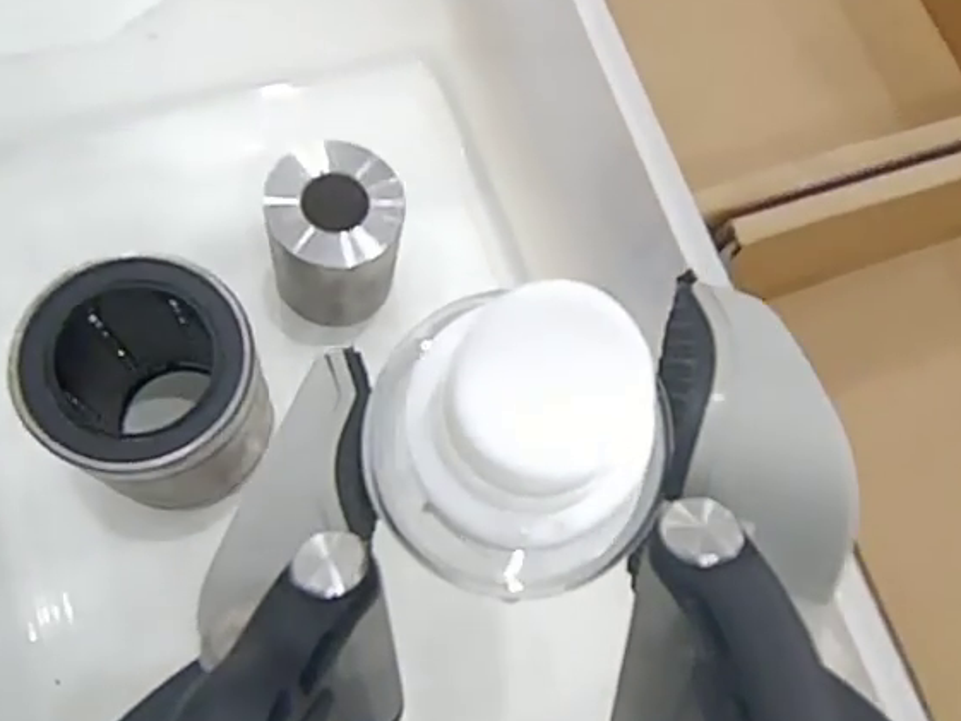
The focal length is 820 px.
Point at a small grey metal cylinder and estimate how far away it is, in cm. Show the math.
Location: (331, 201)
Opposite edges: (268, 233), (401, 233)
Size in pixels = 401 − 268 = 133 px
Physical size ≈ 3.5 cm
Depth = focal length × physical size / size in pixels = 820 × 3.5 / 133 = 21.6 cm
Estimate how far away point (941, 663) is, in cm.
27.2
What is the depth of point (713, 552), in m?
0.09
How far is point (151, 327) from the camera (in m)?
0.21
